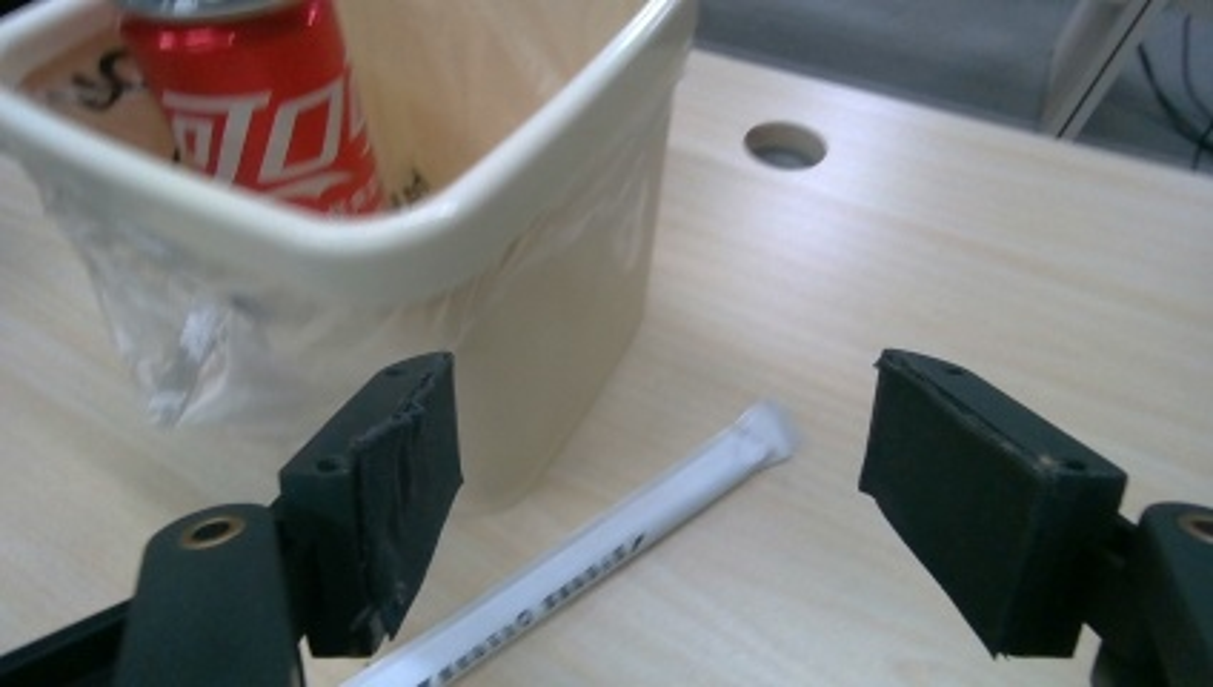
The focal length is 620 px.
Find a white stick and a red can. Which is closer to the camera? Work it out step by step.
White stick: at (573, 571), depth ≈ 21.8 cm
Red can: at (241, 64), depth ≈ 16.2 cm
Depths: 16.2 < 21.8
Closer: red can
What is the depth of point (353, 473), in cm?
6.4
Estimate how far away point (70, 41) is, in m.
0.176
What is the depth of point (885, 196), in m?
0.349
